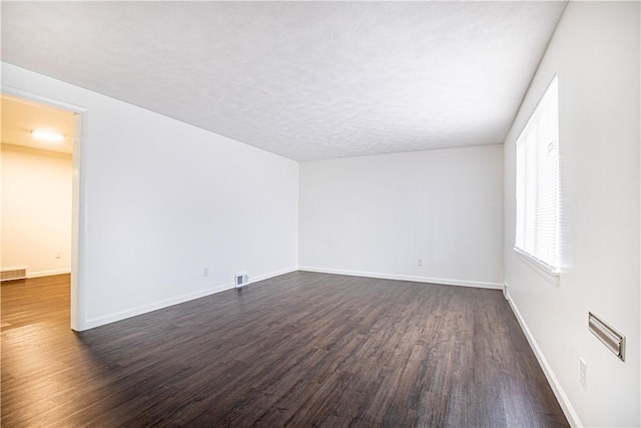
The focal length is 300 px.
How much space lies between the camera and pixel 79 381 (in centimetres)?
213

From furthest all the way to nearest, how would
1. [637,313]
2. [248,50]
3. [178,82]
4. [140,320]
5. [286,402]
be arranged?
[140,320], [178,82], [248,50], [286,402], [637,313]

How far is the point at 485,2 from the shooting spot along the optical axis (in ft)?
5.76

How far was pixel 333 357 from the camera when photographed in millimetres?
2570

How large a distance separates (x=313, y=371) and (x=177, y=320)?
6.31ft

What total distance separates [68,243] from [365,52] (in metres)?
7.18

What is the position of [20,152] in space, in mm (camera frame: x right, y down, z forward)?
(-5696, -1160, 5715)

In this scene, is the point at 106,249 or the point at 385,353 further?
the point at 106,249

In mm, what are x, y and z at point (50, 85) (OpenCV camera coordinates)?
(-2550, -1211, 2844)

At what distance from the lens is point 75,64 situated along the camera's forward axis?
2572 millimetres

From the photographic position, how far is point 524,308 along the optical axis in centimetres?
318

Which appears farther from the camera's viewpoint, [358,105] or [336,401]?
[358,105]

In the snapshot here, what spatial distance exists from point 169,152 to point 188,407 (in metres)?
3.13

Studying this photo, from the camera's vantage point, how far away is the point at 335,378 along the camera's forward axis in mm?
2229

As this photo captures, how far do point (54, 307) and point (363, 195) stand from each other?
5.16 m

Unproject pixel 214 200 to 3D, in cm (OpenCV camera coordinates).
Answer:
(-163, -20, 465)

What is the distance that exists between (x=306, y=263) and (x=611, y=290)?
5796 mm

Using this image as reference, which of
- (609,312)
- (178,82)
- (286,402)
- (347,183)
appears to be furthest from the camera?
(347,183)

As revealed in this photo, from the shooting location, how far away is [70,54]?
2408 mm

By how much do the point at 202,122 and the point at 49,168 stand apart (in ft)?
14.5

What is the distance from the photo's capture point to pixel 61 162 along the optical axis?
20.7ft

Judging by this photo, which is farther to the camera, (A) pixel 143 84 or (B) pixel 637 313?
(A) pixel 143 84

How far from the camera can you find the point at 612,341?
125 cm
